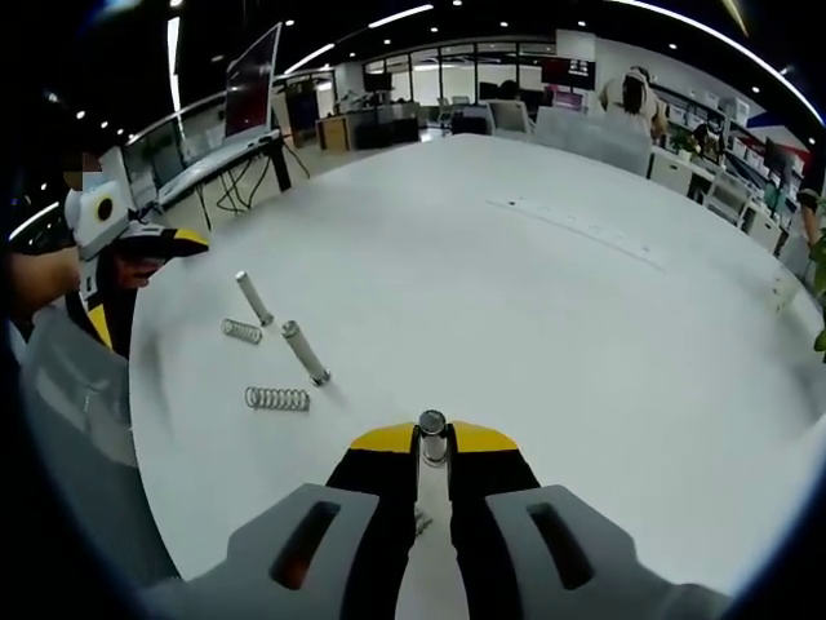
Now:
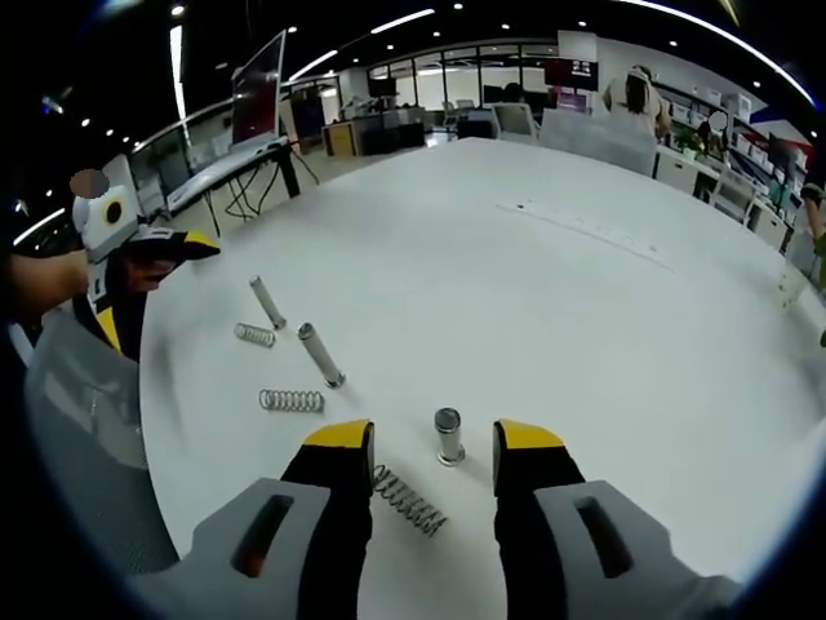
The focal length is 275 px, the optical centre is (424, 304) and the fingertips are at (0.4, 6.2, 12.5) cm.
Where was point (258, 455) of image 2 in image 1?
[247, 453]
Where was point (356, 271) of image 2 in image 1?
[345, 267]
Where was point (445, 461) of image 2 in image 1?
[431, 462]
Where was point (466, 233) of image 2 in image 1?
[457, 229]
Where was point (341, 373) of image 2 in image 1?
[326, 371]
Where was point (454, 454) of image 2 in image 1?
[439, 455]
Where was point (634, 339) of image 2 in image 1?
[626, 340]
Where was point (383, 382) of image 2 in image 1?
[370, 381]
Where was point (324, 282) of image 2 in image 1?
[312, 277]
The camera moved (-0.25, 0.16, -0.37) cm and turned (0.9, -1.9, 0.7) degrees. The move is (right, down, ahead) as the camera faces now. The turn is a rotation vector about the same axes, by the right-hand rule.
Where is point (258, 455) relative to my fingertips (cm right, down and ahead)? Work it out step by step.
In image 1: (247, 453)
Lens distortion: too large to triangulate
Depth by eye ≈ 14.7 cm
Right of the camera ≈ -11.8 cm
Down from the camera ≈ 10.7 cm
Offset = (right, down, depth) - fingertips = (-11.8, 10.7, 14.7) - (0.4, 6.2, 12.5) = (-12.2, 4.5, 2.2) cm
If I closed now, would that point be between the fingertips? no
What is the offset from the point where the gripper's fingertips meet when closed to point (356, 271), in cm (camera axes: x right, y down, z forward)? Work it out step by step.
In image 1: (345, 267)
Lens distortion: small
Without the rotation = (345, 267) rotated by (-0.9, 1.9, -0.7) degrees = (355, 273)
Disparity in y = 273 - 271 = 2 px, too small to triangulate
Depth by eye ≈ 29.8 cm
Right of the camera ≈ -7.6 cm
Down from the camera ≈ -3.7 cm
Offset = (right, down, depth) - fingertips = (-7.6, -3.7, 29.8) - (0.4, 6.2, 12.5) = (-8.0, -9.9, 17.3) cm
If I closed now, would that point be between the fingertips? no
